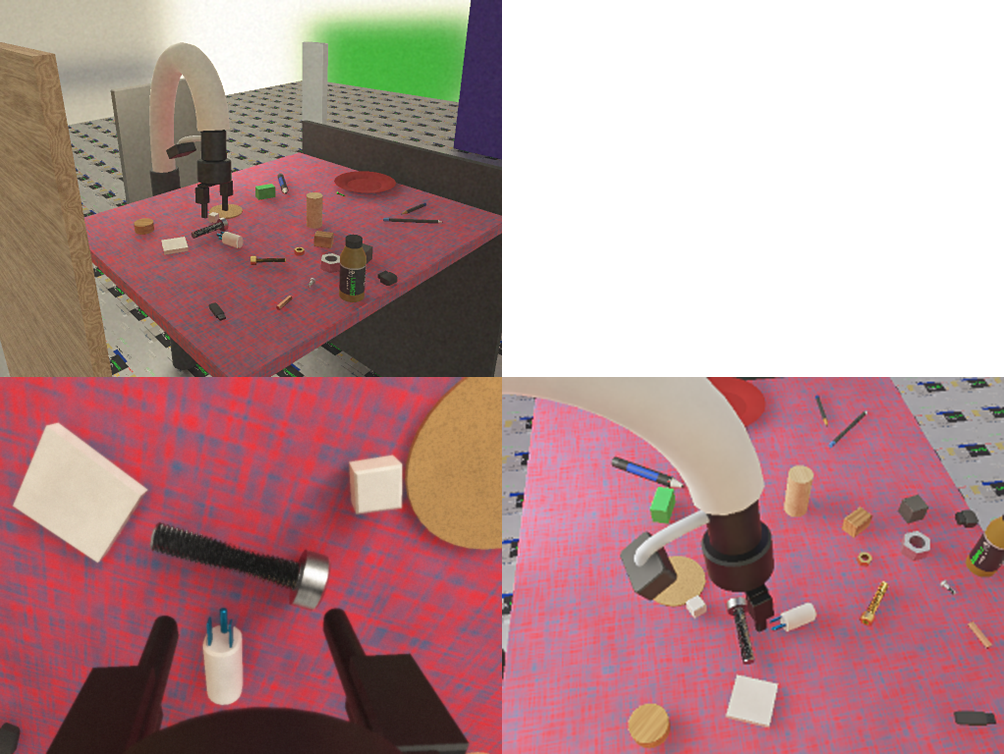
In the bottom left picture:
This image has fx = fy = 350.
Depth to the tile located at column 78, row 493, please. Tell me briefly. I'd estimate 18.0cm.
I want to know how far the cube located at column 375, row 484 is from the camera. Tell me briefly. That's 15.0cm.
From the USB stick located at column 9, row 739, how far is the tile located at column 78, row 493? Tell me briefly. I get 26.6cm.
